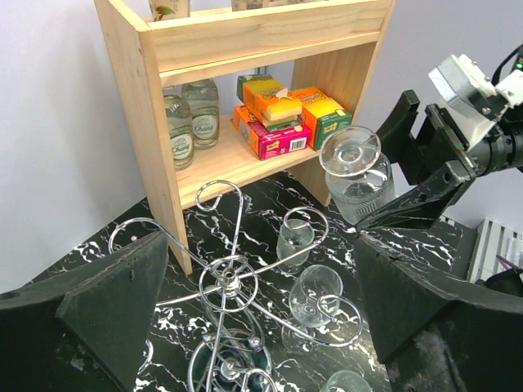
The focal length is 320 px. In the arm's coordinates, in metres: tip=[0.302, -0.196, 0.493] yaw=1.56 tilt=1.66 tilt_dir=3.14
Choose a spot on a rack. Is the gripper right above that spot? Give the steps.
Rack: pixel (333, 37)
Spot straight below the gripper: below the picture
Offset right in the picture ≈ 0.105 m
Offset up in the picture ≈ 0.413 m
Picture right, in the arm's axes = (cos(yaw), sin(yaw)) = (cos(1.56), sin(1.56)) = (0.011, 1.000)
Picture up, in the arm's axes = (-sin(yaw), cos(yaw)) = (-1.000, 0.011)
Move = offset right * picture right + offset up * picture up = 0.105 * (0.011, 1.000) + 0.413 * (-1.000, 0.011) = (-0.412, 0.110) m
Goal = tip + move = (0.302, -0.196) + (-0.412, 0.110) = (-0.110, -0.086) m
Length of the move = sqrt((-0.412)^2 + 0.110^2) = 0.426 m
Lined up (within 0.02 m)? 0.426 >= 0.02, so no
